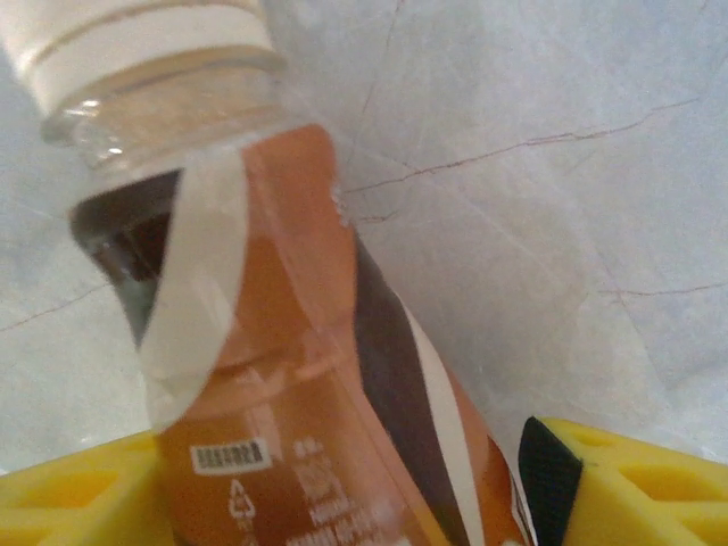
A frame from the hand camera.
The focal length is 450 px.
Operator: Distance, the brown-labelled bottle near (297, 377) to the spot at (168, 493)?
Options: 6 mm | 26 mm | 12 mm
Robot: 26 mm
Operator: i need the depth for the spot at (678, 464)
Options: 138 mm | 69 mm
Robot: 69 mm
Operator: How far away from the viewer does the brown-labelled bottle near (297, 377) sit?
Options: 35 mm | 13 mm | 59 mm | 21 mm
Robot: 59 mm
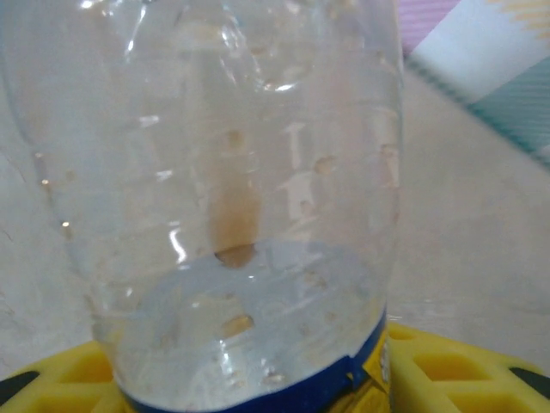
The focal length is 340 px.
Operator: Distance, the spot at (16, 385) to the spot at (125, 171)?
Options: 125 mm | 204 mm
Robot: 204 mm
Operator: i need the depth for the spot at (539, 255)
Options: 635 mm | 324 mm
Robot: 324 mm
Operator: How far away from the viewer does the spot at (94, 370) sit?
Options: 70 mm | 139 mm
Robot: 70 mm
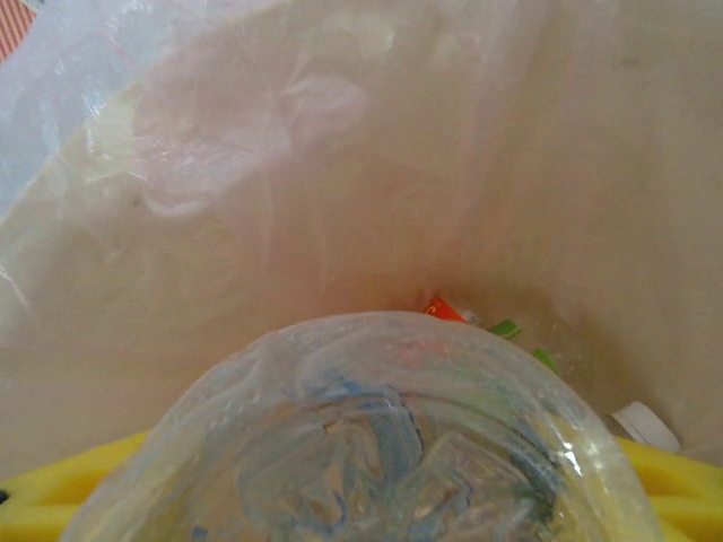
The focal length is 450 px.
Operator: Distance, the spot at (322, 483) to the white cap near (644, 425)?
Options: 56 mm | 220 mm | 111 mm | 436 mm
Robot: 220 mm
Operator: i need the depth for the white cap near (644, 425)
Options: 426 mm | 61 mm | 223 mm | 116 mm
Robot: 223 mm
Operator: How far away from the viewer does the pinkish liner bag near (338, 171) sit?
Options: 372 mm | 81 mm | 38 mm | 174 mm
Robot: 174 mm
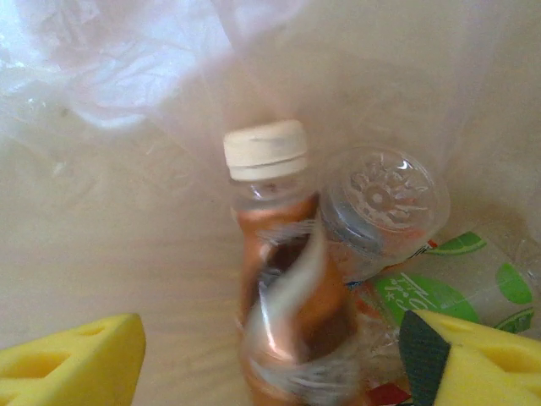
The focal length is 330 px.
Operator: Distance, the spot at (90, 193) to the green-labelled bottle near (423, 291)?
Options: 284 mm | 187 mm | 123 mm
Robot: 187 mm
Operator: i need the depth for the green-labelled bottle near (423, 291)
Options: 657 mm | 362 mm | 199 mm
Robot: 199 mm
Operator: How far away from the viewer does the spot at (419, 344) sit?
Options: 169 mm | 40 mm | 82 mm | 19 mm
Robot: 82 mm
